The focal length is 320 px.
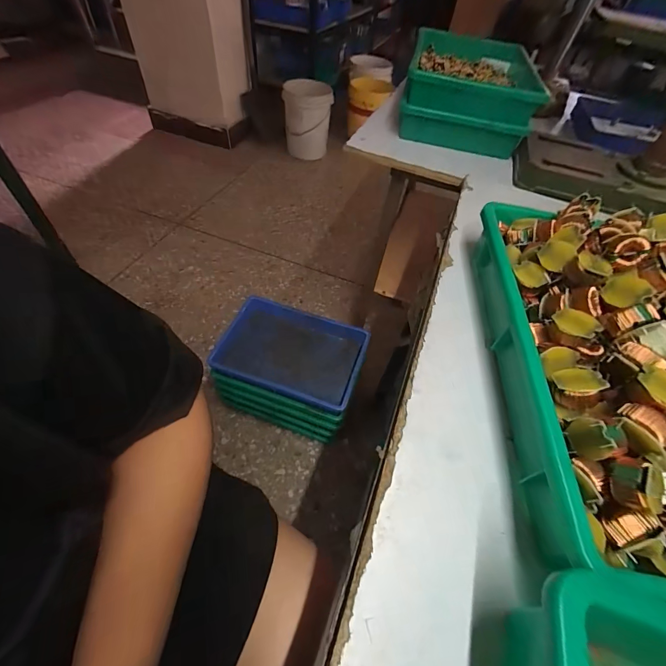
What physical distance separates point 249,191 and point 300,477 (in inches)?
59.76

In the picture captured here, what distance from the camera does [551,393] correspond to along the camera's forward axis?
0.808 feet

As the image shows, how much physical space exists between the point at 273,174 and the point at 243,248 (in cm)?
73.9

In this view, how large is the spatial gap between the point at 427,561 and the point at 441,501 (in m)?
0.040

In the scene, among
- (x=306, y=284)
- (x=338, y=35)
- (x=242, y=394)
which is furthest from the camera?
(x=338, y=35)

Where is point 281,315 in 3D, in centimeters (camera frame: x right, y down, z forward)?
(-14.5, -4.8, 91.4)

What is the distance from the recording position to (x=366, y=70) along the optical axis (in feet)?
7.584

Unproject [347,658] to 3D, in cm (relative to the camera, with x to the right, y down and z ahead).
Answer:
(0.8, 18.5, 18.3)

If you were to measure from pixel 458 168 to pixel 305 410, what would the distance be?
2.155ft

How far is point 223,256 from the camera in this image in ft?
4.685

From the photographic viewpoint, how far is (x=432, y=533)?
0.226 meters

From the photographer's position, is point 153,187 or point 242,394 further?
point 153,187

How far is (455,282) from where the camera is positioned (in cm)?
38.4

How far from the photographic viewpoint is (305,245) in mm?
1551

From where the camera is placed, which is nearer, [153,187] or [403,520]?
[403,520]

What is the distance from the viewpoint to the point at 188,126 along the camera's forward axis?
200.4 centimetres

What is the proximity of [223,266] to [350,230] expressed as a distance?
0.633m

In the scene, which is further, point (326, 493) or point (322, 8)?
point (322, 8)

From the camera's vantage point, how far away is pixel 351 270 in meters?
1.424

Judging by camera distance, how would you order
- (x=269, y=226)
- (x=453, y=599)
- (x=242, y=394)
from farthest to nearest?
1. (x=269, y=226)
2. (x=242, y=394)
3. (x=453, y=599)

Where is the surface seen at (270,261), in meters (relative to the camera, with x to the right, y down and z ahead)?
(-0.279, -0.319, 1.440)

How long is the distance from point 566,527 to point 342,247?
1.435 meters

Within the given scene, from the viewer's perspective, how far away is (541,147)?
0.601 m
